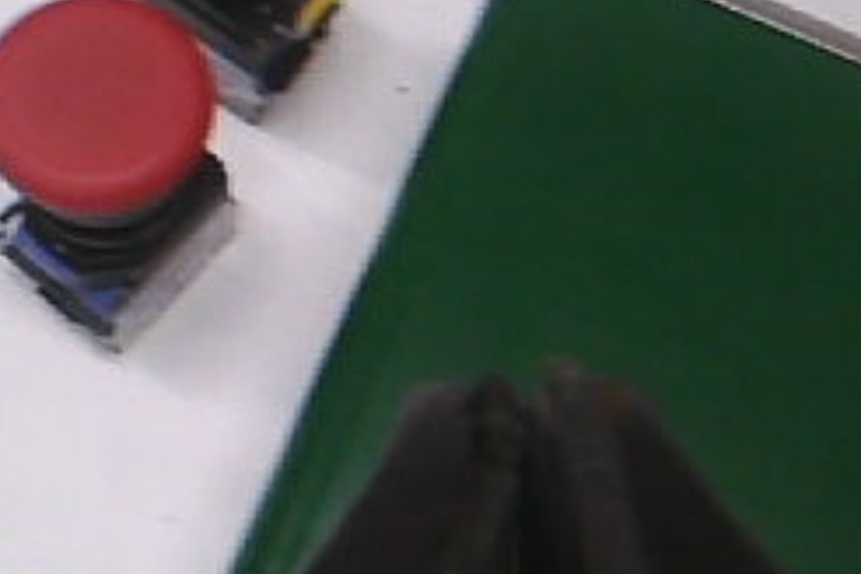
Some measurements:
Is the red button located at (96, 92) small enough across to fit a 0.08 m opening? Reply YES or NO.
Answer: YES.
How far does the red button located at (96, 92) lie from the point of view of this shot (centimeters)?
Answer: 27.7 cm.
